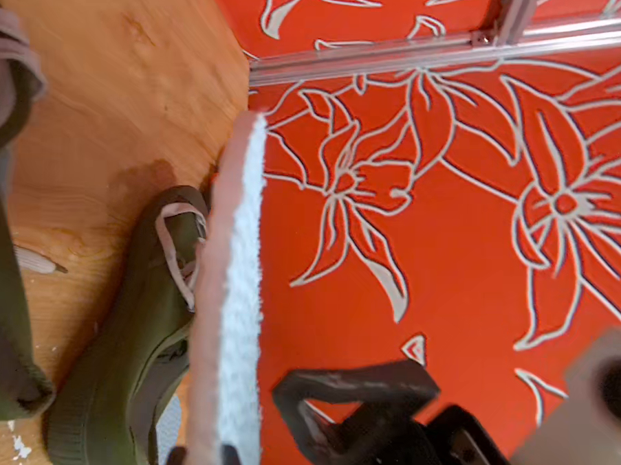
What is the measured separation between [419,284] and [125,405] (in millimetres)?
558

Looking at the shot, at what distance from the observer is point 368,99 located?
0.826 meters

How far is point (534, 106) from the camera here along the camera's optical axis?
78.4cm

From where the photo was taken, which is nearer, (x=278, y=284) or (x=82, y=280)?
(x=82, y=280)

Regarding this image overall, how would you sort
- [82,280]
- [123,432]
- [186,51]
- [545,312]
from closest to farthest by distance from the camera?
1. [123,432]
2. [82,280]
3. [186,51]
4. [545,312]

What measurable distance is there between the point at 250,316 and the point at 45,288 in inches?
9.56

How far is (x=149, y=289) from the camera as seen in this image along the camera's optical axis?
1.116 feet

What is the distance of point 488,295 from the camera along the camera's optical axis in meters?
0.750

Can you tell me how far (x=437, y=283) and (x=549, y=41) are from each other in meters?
0.375

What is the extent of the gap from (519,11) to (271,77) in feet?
1.226

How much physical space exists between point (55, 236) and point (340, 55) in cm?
64.1

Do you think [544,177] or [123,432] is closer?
[123,432]

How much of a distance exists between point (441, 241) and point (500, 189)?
11.0cm

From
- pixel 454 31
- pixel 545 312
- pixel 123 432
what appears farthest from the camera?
pixel 454 31

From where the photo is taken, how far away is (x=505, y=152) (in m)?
0.780

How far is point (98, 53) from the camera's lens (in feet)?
1.108

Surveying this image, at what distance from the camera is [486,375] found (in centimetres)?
73.4

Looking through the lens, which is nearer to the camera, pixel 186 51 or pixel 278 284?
pixel 186 51

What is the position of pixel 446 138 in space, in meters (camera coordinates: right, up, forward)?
(0.203, 0.142, 0.796)

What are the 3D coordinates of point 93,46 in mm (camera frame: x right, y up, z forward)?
(-169, 138, 330)

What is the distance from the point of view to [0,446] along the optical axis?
0.243 metres

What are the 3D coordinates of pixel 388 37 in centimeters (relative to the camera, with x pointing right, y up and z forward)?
(12.0, 30.2, 79.6)

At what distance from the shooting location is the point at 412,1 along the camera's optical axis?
70.7 cm
